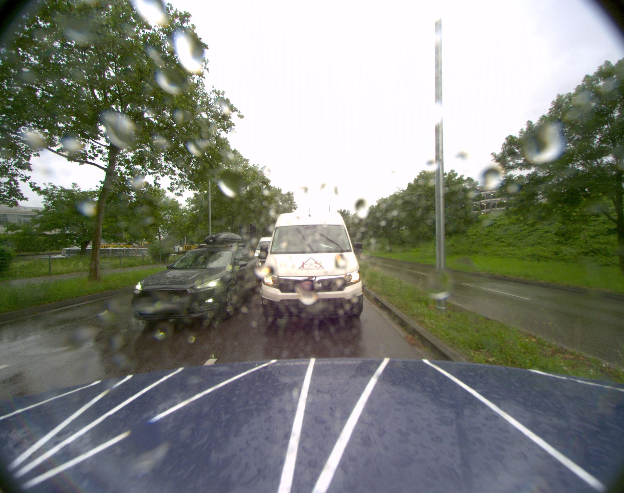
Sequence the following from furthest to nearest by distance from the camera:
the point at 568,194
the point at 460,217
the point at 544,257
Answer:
the point at 460,217, the point at 544,257, the point at 568,194

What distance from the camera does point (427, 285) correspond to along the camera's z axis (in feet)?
31.9

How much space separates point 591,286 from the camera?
8008 mm

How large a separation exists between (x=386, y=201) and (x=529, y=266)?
25.7 m

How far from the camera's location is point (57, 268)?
1555 cm

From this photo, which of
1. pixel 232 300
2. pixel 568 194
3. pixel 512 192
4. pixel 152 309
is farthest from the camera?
pixel 512 192

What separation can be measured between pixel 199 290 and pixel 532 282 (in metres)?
13.3

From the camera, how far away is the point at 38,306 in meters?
6.13

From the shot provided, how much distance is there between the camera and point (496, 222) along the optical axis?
27.5 metres

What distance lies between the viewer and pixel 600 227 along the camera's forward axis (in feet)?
51.9

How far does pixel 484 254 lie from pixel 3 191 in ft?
101

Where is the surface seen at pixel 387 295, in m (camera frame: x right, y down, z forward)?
(2.05, 1.27, 6.03)

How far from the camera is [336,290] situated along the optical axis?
3.80 meters

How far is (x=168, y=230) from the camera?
4137cm

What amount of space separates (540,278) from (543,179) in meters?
4.70

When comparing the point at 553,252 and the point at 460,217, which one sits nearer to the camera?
the point at 553,252

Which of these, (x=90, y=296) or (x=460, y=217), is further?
(x=460, y=217)

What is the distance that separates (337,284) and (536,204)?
13705 millimetres

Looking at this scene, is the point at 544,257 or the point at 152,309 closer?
the point at 152,309

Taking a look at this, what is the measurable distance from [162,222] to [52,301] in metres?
8.73

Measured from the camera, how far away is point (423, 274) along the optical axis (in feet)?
44.4

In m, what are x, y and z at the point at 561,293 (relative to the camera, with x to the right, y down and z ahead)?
(9.61, 1.72, 8.48)

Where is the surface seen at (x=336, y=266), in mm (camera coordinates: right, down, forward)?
(455, 331, 4258)
